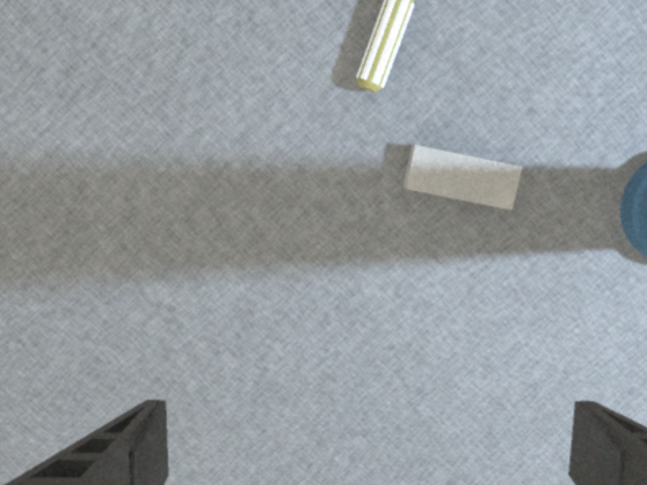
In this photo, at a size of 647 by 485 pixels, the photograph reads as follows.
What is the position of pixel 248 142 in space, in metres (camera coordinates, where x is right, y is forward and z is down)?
(-0.056, 0.411, -0.075)

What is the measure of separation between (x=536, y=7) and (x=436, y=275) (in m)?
0.215

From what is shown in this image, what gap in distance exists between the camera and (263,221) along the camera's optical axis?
0.422 metres

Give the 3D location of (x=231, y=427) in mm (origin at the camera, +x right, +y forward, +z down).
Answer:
(-74, 455, 149)

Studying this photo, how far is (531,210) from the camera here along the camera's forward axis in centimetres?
41.8

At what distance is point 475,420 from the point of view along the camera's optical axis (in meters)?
0.452

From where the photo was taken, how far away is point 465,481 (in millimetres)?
462

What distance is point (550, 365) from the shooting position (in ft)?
1.450

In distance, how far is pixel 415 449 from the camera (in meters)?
0.457

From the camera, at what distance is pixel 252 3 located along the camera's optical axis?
0.391 meters

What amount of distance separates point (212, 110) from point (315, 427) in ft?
0.867

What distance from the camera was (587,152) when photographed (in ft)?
1.340
